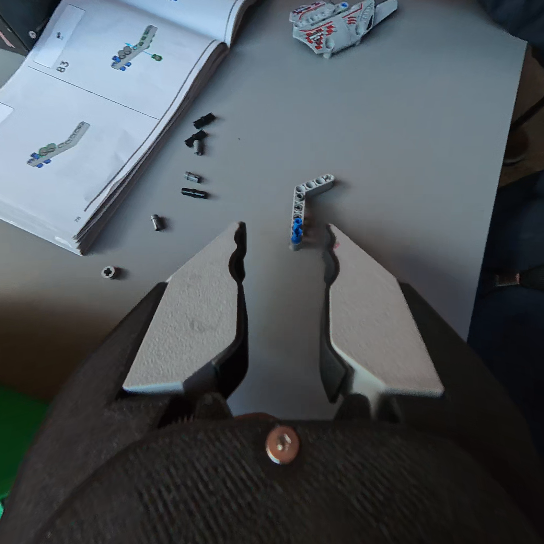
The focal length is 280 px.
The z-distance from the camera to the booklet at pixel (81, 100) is 20 cm.
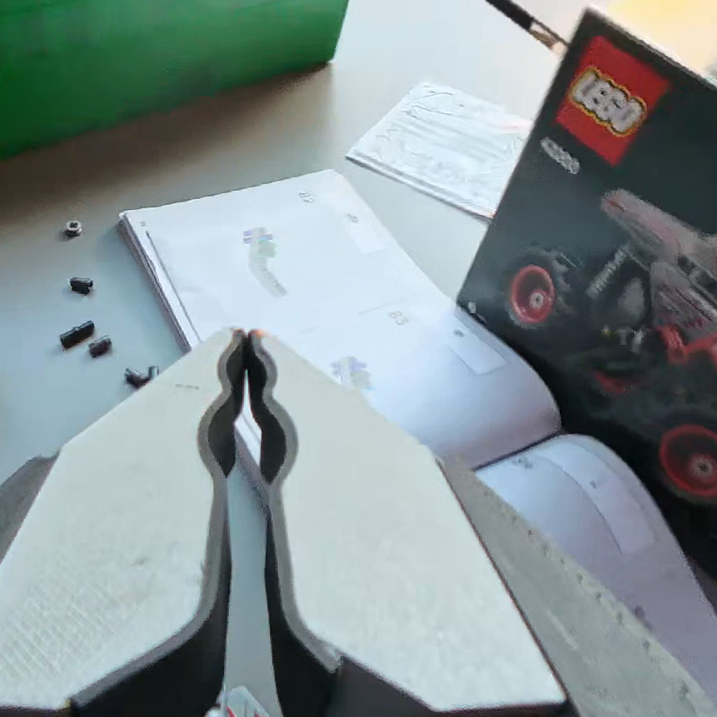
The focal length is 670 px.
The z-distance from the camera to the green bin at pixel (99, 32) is 33 cm.
